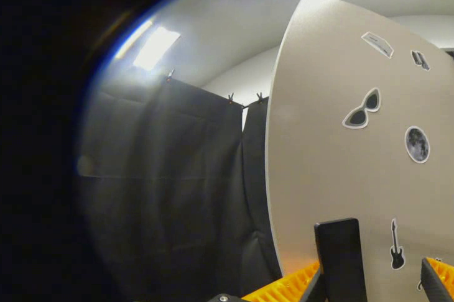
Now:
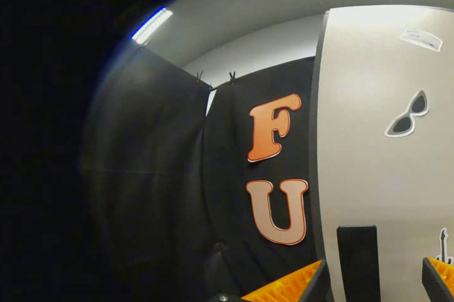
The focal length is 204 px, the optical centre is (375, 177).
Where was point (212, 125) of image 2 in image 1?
[248, 138]
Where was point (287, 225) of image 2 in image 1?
hidden
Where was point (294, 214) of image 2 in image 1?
hidden
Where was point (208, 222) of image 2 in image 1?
[247, 215]
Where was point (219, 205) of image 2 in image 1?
[257, 201]
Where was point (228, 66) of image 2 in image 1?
[249, 85]
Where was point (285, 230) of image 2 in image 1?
hidden
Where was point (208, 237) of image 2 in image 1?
[247, 227]
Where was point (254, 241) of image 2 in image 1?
hidden
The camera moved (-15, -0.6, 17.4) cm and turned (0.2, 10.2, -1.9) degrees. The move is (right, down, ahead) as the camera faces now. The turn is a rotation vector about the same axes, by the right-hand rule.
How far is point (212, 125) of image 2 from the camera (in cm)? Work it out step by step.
Match in image 1: (248, 138)
Lens distortion: too large to triangulate
Depth ≈ 73.5 cm
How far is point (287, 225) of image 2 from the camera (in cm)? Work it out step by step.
Match in image 1: hidden, so can't triangulate
Depth ≈ 71.3 cm
